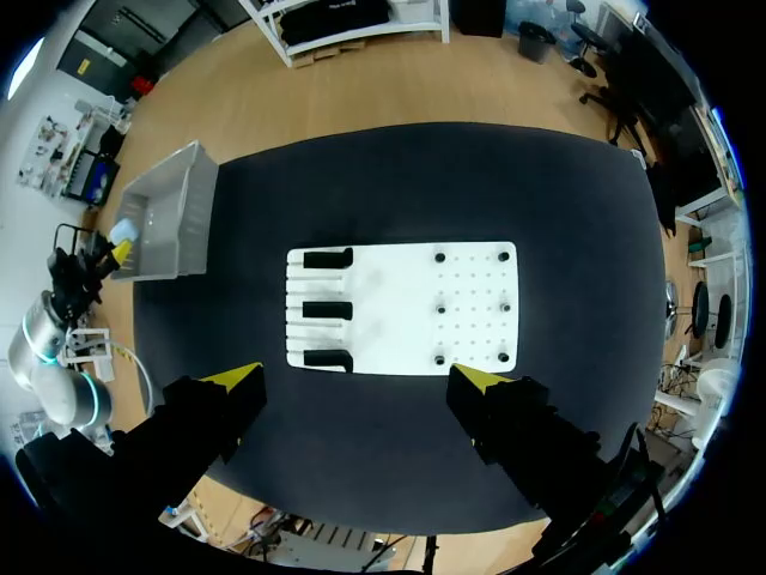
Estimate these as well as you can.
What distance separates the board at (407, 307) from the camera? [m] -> 0.30 metres.
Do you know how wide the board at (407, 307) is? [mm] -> 159 millimetres.
